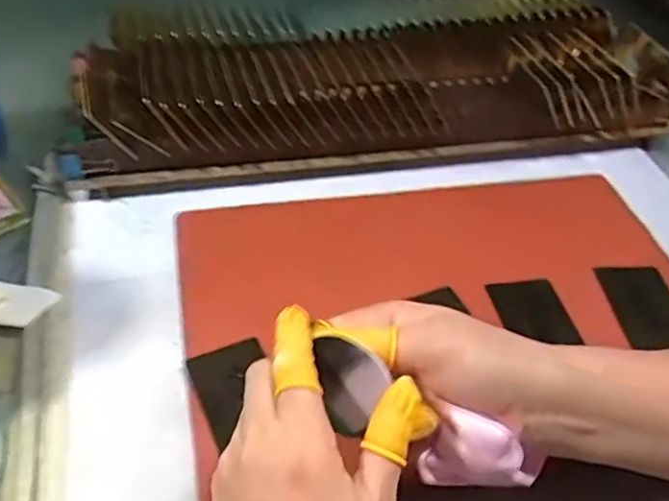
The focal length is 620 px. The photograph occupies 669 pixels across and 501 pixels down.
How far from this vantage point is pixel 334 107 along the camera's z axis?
50.0 cm

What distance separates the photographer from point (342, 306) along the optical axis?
21.72 inches

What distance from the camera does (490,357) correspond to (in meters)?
0.285

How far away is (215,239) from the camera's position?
1.733ft

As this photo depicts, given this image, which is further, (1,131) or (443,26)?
(443,26)

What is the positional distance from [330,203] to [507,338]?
0.265 metres

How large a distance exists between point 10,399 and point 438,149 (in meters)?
0.401

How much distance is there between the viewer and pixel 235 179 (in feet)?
1.768

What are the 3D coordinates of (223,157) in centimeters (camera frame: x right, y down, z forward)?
(-9.2, -7.7, 51.0)

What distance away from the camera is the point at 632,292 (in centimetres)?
49.2

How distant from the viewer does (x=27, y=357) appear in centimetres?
40.8

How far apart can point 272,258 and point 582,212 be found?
277mm

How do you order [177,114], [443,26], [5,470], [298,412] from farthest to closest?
[443,26] > [177,114] > [5,470] > [298,412]

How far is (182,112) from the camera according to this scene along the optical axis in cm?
46.8

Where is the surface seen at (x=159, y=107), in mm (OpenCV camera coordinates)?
(-133, -108, 464)

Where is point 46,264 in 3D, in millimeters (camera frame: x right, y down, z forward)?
(-225, 11, 473)

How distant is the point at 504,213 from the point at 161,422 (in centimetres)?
34.4

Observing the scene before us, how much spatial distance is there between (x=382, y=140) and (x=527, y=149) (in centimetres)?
14.6

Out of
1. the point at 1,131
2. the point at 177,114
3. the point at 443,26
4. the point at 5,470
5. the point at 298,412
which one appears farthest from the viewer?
the point at 443,26

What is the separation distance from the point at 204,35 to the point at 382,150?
190 millimetres

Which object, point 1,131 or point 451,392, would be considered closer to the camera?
point 451,392

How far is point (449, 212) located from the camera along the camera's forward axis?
0.556m

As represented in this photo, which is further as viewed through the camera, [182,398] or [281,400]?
[182,398]
